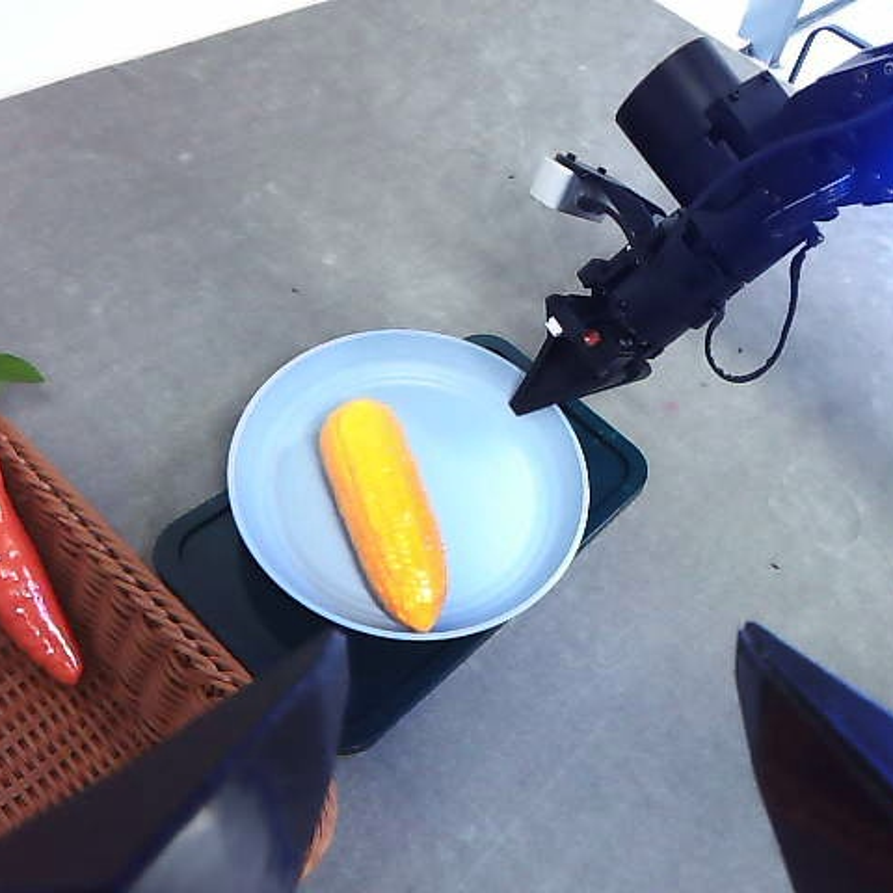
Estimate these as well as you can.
If the corn were picked up and set down at the brown wicker basket at (23, 739), it would have traveled across the image to the left.
The vertical direction in the picture that takes the brown wicker basket at (23, 739) to the corn is up.
